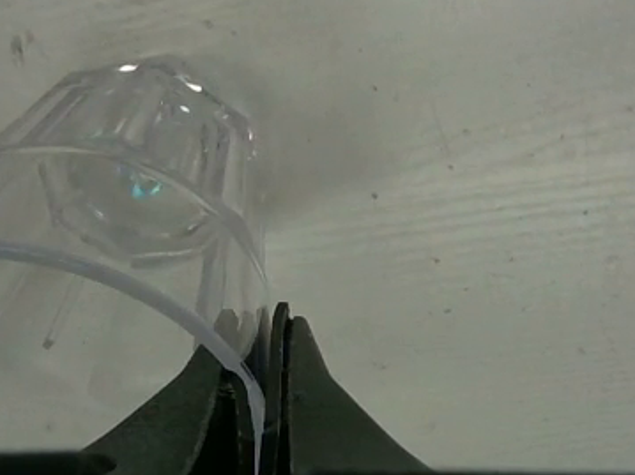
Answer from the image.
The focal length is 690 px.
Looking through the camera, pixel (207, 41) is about 18.6 centimetres away.
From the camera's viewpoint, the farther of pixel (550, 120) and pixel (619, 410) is pixel (619, 410).
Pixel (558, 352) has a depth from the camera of 22.1 centimetres.
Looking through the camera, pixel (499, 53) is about 18.5 centimetres away.
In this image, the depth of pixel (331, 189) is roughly 20.2 centimetres.
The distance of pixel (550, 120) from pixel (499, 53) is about 2.4 centimetres.
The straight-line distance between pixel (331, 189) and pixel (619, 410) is 12.3 centimetres.
